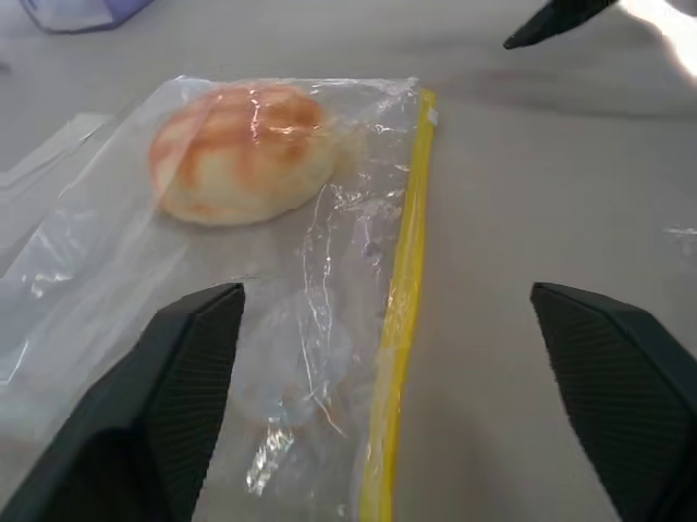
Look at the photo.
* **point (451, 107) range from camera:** 240 mm.
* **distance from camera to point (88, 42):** 406 mm.
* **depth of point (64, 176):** 245 mm.
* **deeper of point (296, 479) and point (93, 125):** Point (93, 125).
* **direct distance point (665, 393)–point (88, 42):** 510 mm.
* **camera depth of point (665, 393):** 61 mm.
